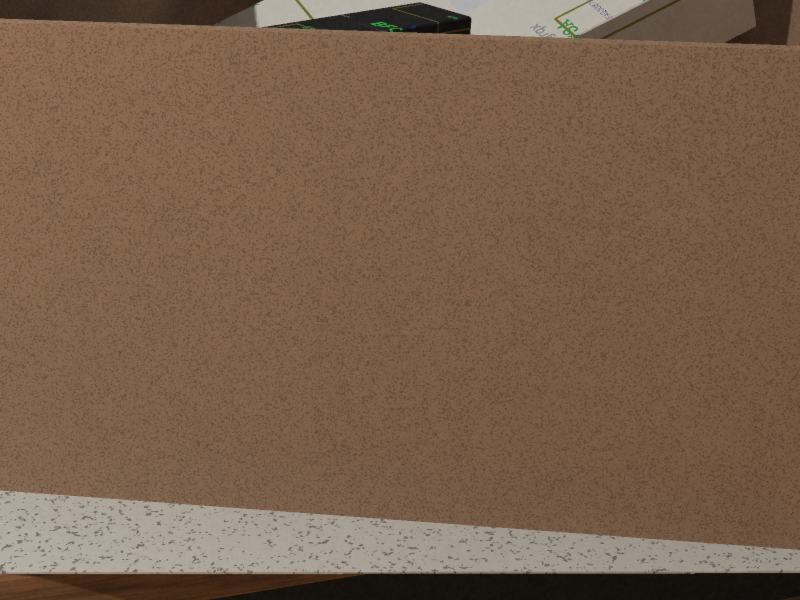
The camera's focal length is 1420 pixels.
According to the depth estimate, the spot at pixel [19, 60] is 22.7 inches from the camera.
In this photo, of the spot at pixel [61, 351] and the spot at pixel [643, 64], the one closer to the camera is the spot at pixel [643, 64].
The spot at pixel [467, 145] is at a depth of 22.3 inches.
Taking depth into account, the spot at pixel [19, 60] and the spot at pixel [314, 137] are 4.9 inches apart.
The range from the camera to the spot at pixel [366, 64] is 22.0 inches.
